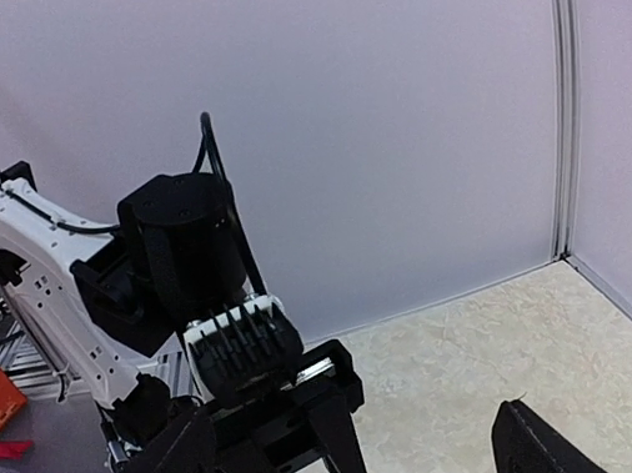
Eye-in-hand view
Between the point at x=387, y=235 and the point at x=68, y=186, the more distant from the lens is the point at x=387, y=235.
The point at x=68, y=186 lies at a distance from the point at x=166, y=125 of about 18.8 centimeters.
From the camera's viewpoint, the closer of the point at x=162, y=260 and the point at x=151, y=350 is the point at x=162, y=260.
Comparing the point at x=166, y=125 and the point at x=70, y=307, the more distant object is the point at x=166, y=125.
